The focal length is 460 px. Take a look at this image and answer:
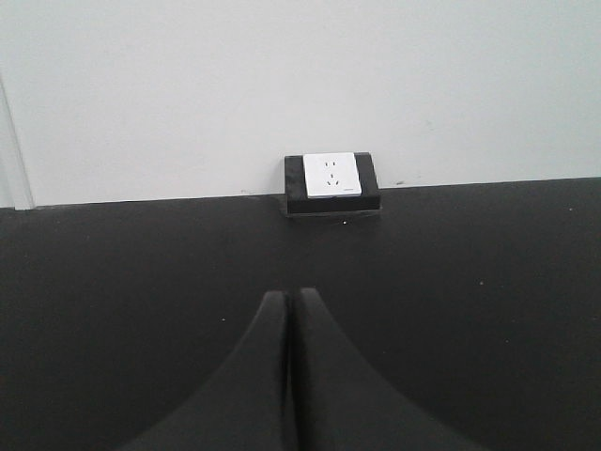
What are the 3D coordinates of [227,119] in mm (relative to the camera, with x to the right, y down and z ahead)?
(-95, -138, 744)

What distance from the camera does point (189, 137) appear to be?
75.3 centimetres

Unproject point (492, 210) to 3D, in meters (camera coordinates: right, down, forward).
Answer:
(0.313, 0.008, 0.709)

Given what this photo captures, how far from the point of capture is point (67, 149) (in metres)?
0.75

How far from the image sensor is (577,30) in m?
0.71

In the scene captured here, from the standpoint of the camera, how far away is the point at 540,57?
0.73 m

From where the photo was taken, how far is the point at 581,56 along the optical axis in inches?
28.83

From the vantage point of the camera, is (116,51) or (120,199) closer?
(116,51)

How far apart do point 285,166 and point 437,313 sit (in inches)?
14.09

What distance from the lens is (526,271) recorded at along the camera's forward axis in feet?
1.81

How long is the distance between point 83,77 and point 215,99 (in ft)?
0.65

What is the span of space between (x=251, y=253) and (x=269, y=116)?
0.25 meters

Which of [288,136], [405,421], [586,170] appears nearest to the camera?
[405,421]

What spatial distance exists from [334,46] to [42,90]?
447mm

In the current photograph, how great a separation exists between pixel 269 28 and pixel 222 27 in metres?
0.07

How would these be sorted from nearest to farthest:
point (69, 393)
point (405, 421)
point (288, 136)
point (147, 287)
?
point (405, 421) < point (69, 393) < point (147, 287) < point (288, 136)

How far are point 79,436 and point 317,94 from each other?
55.5cm

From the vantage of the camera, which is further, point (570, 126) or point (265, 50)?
point (570, 126)

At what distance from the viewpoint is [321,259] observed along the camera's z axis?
0.59m

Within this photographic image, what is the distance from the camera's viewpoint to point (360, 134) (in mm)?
766

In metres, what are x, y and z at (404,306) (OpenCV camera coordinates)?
(0.125, 0.108, 0.497)

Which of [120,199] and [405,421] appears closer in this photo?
[405,421]

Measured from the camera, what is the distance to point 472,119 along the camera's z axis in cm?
76.6
